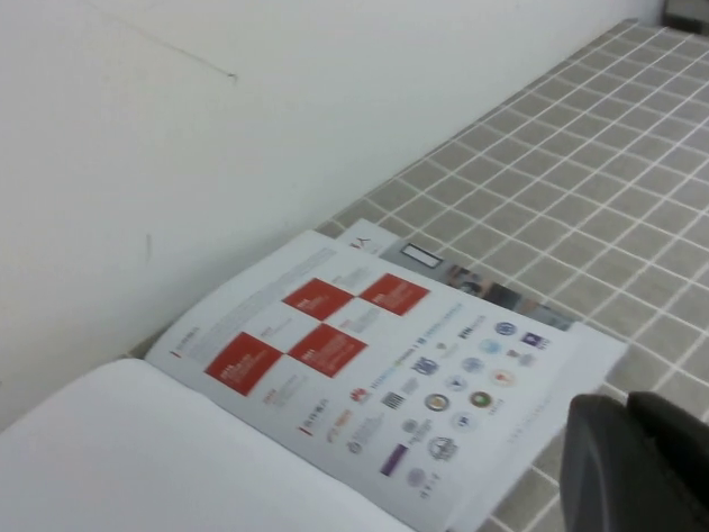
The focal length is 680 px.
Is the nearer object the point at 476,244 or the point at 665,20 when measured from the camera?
the point at 476,244

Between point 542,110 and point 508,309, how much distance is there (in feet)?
1.135

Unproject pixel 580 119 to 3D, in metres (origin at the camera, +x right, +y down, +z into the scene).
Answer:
(0.260, -0.168, 0.791)

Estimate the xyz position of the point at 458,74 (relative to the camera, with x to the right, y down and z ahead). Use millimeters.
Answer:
(112, -206, 738)

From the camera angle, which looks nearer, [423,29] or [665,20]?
[423,29]

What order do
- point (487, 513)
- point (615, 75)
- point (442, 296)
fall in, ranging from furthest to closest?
point (615, 75)
point (442, 296)
point (487, 513)

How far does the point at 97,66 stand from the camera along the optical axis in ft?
1.459

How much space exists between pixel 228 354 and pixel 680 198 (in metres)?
0.453

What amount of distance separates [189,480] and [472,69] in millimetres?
520

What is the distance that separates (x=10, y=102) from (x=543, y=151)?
536mm

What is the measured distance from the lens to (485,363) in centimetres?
51.9

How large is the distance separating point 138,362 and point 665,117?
622mm

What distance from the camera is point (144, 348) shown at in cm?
60.0

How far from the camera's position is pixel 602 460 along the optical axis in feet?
0.292

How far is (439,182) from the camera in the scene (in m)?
0.730

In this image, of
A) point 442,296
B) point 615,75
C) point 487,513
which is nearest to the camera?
point 487,513

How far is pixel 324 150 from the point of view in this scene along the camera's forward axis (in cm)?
64.9

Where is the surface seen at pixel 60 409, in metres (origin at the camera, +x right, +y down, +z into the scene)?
(-0.231, 0.113, 0.534)

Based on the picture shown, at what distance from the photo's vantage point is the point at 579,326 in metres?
0.548

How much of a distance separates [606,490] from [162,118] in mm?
473

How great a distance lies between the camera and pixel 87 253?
52.6 centimetres

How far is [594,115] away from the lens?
2.605 feet
